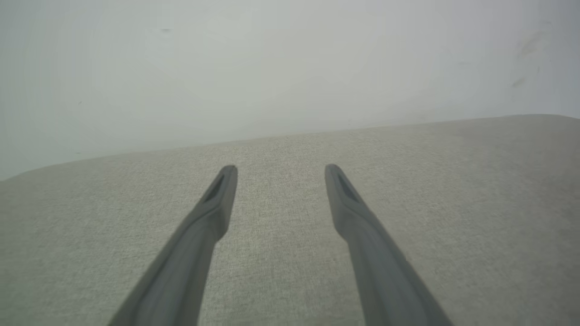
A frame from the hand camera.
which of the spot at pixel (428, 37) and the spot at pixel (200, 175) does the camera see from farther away The spot at pixel (428, 37)
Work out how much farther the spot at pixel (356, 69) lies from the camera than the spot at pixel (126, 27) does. About 10.1 centimeters
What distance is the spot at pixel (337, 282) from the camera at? About 15.1 centimeters
